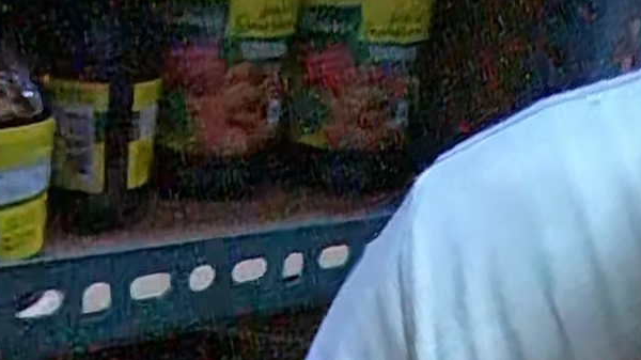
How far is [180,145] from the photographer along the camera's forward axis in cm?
37.3

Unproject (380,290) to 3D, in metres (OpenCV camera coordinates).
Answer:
(0.015, 0.028, 0.214)

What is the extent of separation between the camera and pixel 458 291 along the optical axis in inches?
7.61

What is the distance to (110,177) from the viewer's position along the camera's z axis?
1.173 feet

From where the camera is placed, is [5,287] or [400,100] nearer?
[5,287]

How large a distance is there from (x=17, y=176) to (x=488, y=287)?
0.153m

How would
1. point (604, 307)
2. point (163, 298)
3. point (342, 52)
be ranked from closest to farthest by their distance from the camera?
point (604, 307)
point (163, 298)
point (342, 52)

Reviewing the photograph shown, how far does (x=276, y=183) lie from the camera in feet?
1.369

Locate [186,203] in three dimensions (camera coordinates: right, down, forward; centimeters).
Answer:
(-6.0, 1.1, 38.5)

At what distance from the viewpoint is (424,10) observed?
16.74 inches

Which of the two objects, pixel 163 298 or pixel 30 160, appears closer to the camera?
pixel 30 160

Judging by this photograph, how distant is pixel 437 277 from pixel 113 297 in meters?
0.134

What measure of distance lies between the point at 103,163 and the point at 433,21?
18.1 centimetres

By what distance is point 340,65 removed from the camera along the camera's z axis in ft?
1.339

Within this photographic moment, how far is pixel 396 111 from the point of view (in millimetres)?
440

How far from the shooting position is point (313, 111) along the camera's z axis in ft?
1.352

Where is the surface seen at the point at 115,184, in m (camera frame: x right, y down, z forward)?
(-0.086, 0.002, 0.360)

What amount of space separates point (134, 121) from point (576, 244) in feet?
0.694

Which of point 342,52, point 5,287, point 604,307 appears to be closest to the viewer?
point 604,307

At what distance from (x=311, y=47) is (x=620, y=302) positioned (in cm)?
24.1

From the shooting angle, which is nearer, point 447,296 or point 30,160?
point 447,296

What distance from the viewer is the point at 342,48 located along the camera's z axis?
40.5 centimetres
